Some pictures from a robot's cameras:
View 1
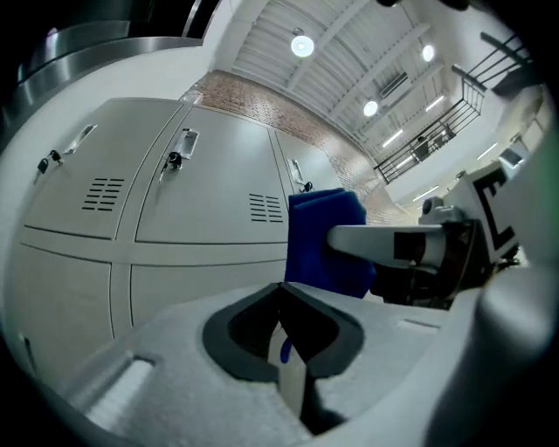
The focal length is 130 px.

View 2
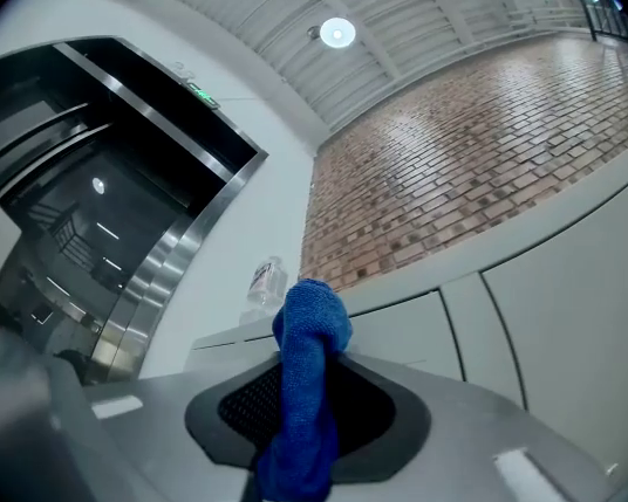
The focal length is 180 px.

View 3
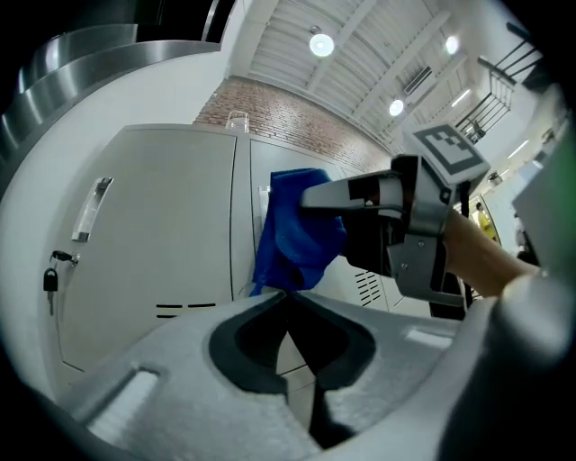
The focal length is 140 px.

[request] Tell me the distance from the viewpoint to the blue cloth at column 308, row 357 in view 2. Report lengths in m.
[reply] The depth of the blue cloth at column 308, row 357 in view 2 is 0.075 meters.
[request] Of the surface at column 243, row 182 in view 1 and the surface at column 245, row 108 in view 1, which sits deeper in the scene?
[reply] For the surface at column 243, row 182 in view 1 versus the surface at column 245, row 108 in view 1, the deeper object is the surface at column 245, row 108 in view 1.
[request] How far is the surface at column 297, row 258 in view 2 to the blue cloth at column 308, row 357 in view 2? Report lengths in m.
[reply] The direct distance between the surface at column 297, row 258 in view 2 and the blue cloth at column 308, row 357 in view 2 works out to 1.002 meters.
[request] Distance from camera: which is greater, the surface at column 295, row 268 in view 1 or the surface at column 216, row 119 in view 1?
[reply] Of the pair the surface at column 295, row 268 in view 1 and the surface at column 216, row 119 in view 1, the one farther out is the surface at column 216, row 119 in view 1.
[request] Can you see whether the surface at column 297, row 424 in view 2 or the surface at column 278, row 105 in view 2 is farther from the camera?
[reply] Of the surface at column 297, row 424 in view 2 and the surface at column 278, row 105 in view 2, the one sitting further away is the surface at column 278, row 105 in view 2.
